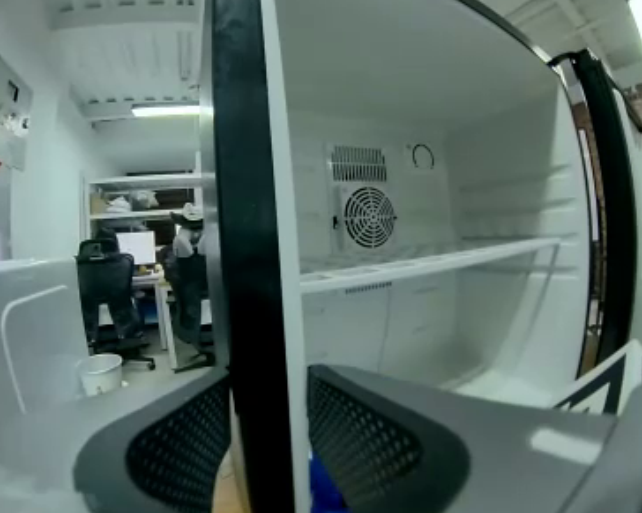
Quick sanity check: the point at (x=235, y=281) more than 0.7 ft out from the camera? No
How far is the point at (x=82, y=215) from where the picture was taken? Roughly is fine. 7 ft
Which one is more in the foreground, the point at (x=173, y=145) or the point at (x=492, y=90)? The point at (x=492, y=90)
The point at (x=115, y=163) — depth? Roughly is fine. 9 ft
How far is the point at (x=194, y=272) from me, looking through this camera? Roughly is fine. 5 ft
